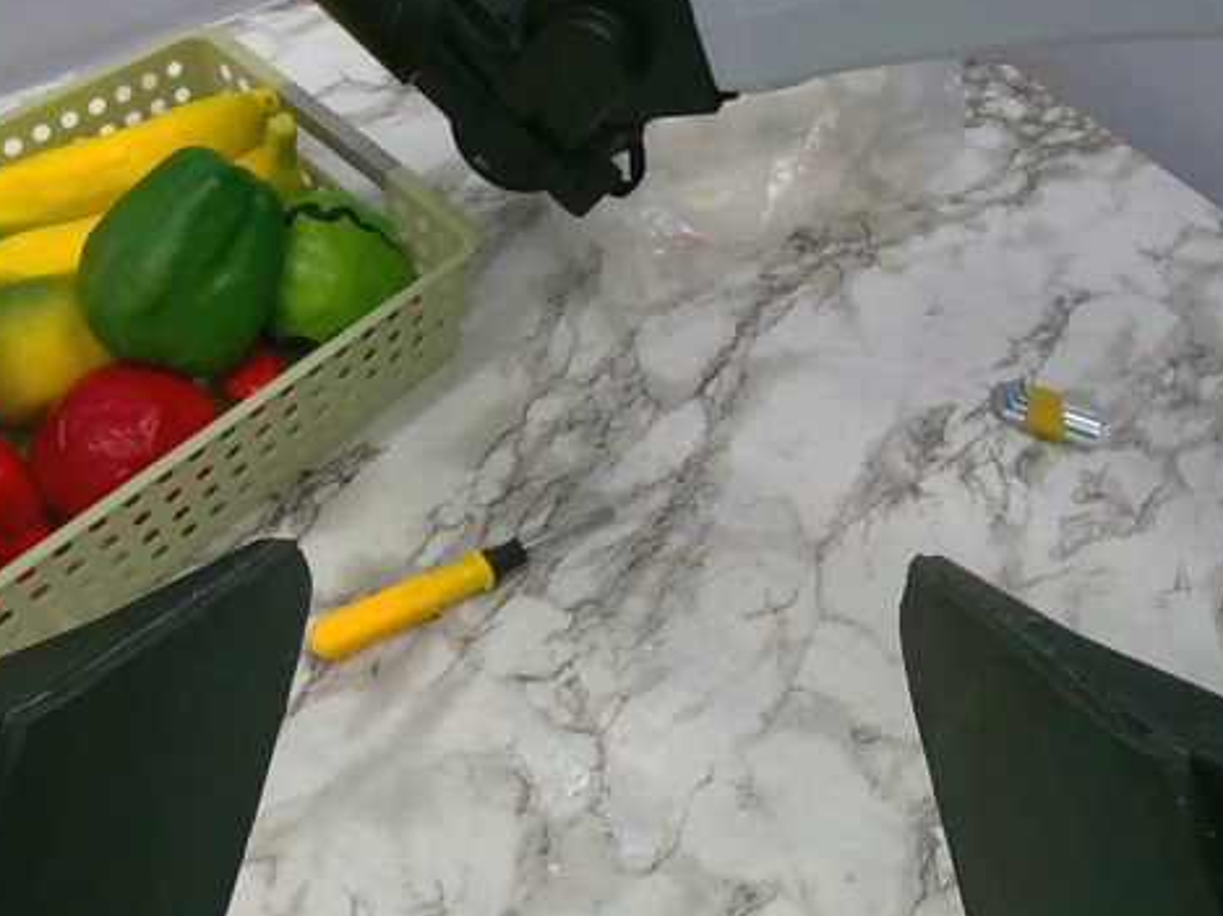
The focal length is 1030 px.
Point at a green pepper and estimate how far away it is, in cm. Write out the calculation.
Position in the image: (181, 264)
Edge pixels: (129, 362), (244, 169)
Size in pixels = sqrt((244 - 129)**2 + (362 - 169)**2) = 225 px
Physical size ~ 9.3 cm
Depth = focal length * physical size / size in pixels = 1030 * 9.3 / 225 = 42.6 cm
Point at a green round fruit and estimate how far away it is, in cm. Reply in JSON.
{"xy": [345, 259], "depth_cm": 46.0}
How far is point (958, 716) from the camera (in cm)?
12.2
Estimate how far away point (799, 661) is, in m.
0.47
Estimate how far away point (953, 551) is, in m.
0.52
